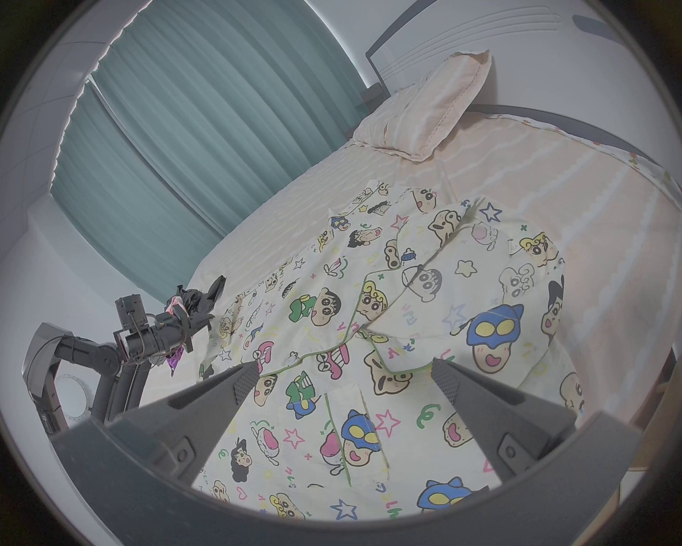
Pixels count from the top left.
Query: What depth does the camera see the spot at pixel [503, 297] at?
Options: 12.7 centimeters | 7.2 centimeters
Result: 12.7 centimeters
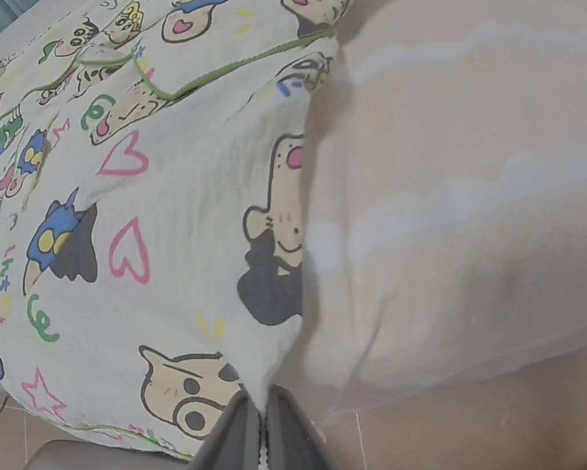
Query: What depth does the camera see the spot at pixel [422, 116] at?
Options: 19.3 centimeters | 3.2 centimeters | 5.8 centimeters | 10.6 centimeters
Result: 10.6 centimeters
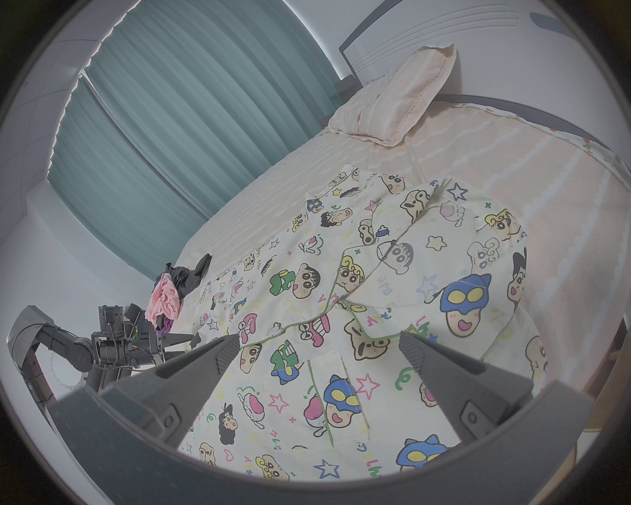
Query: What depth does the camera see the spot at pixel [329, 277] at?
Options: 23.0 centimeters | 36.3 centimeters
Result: 23.0 centimeters
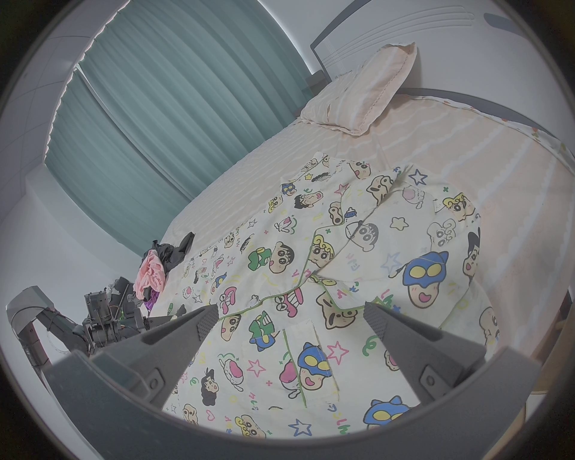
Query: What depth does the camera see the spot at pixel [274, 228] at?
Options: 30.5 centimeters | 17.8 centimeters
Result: 30.5 centimeters
